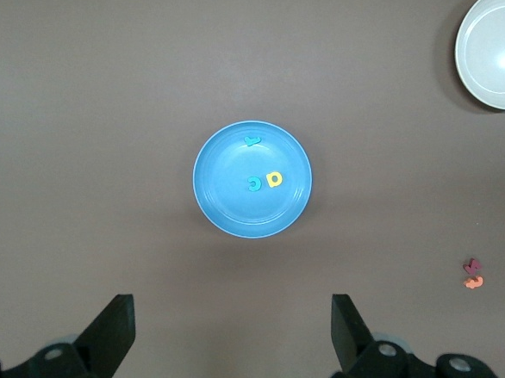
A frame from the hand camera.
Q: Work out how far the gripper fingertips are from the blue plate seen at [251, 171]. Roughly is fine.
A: 41 cm
